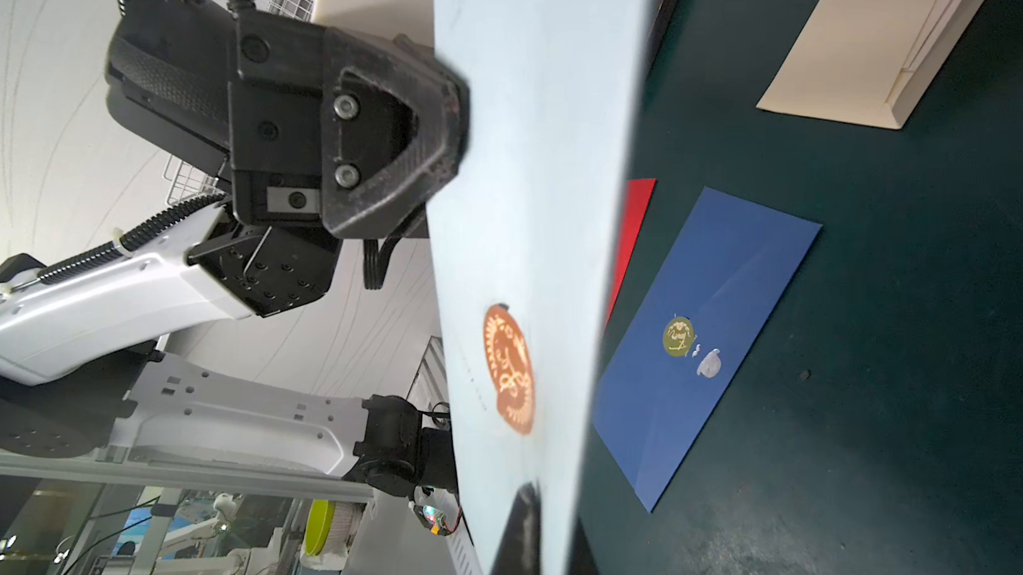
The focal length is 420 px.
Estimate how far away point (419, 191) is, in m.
0.13
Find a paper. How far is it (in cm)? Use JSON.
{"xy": [739, 248], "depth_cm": 31.3}
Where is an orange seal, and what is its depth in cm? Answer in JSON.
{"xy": [508, 358], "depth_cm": 10.4}
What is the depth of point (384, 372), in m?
0.80
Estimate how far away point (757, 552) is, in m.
0.24
